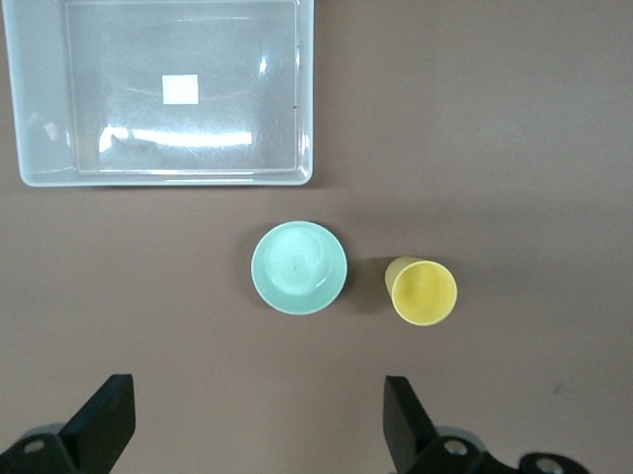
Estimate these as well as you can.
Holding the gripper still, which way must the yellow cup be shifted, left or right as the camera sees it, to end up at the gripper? left
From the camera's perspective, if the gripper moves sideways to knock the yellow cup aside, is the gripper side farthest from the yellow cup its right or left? left
